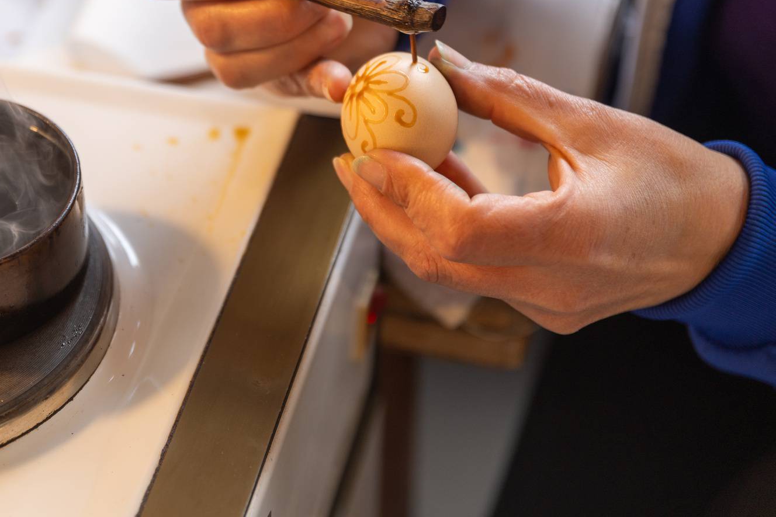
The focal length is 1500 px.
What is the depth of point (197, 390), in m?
0.567
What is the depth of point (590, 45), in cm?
86.3
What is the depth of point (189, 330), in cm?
59.0
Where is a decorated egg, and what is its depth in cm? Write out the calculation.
Position in the image: (400, 108)
Edges: (347, 91), (455, 128)
Size in the image = sqrt((455 - 347)^2 + (128 - 91)^2) = 114 px
Actual size ≈ 4.4 cm
Depth = focal length * actual size / size in the image = 1500 * 4.4 / 114 = 57.9 cm
